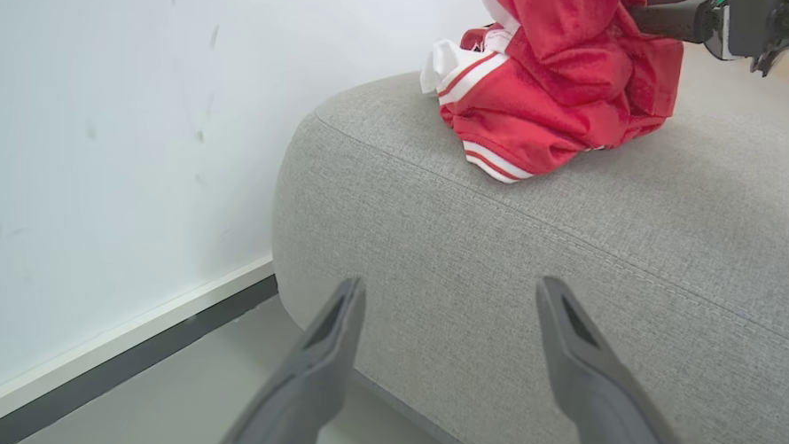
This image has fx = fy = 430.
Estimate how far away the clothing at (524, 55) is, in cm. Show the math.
Actual size ~ 16.3 cm
Edge pixels: (420, 79), (637, 30)
Size in the image = sqrt((637 - 420)**2 + (79 - 30)**2) = 222 px
Distance = focal length * actual size / size in the image = 430 * 16.3 / 222 = 31.6 cm
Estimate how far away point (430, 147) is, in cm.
32.8
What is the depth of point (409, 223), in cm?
32.2
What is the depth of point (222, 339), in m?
0.539
